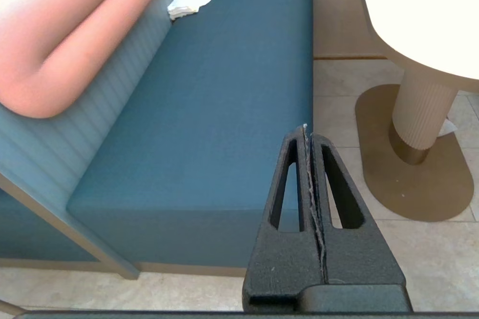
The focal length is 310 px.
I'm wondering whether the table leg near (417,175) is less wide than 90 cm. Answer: Yes
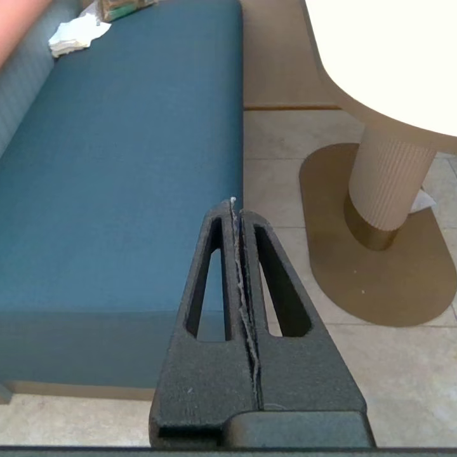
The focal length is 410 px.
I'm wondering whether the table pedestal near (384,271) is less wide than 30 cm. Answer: No
